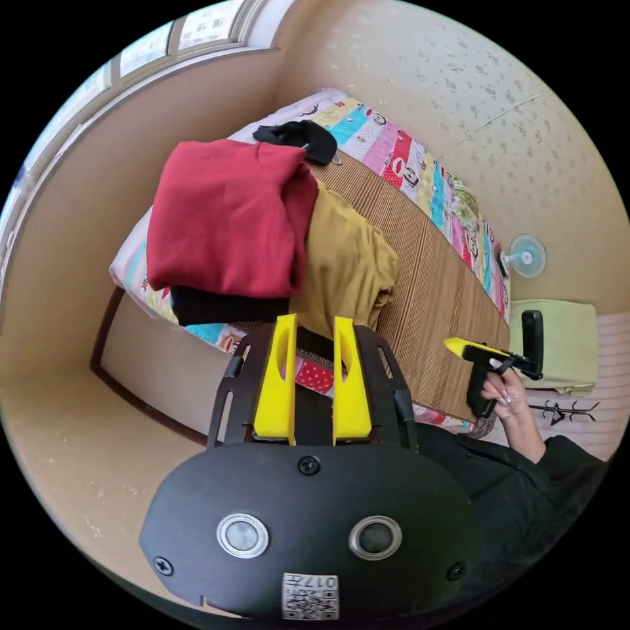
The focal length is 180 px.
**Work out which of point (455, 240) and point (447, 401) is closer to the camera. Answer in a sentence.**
Point (447, 401) is nearer.

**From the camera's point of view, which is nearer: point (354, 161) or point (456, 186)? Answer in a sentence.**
The nearer one is point (354, 161).

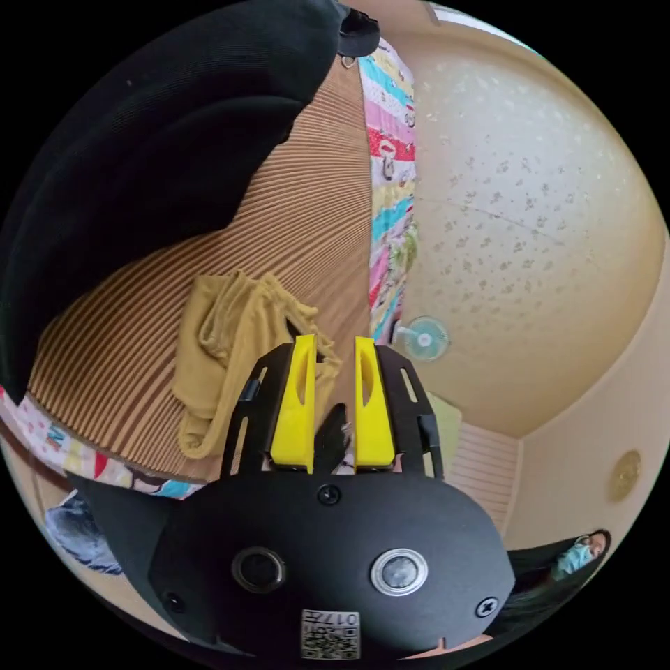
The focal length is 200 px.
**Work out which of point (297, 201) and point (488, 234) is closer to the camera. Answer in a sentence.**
Point (297, 201) is nearer.

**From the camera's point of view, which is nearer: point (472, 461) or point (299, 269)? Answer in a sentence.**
The nearer one is point (299, 269).

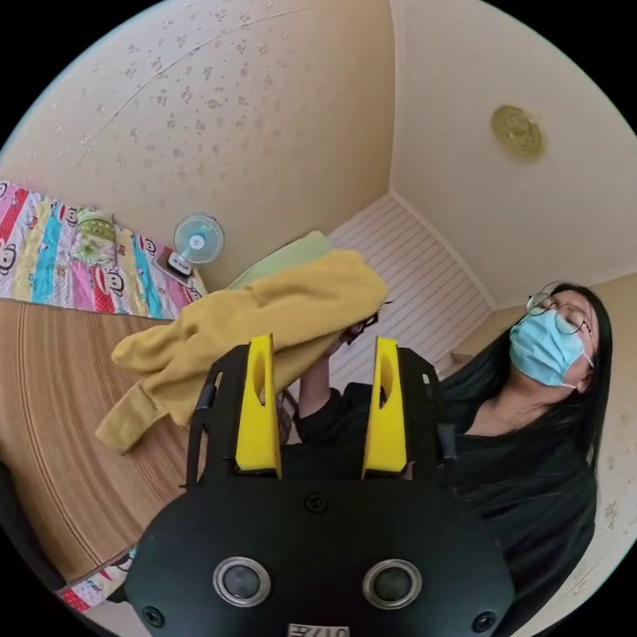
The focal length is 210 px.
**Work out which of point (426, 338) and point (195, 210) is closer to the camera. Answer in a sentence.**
Point (195, 210) is nearer.

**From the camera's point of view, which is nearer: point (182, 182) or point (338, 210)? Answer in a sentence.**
The nearer one is point (182, 182).

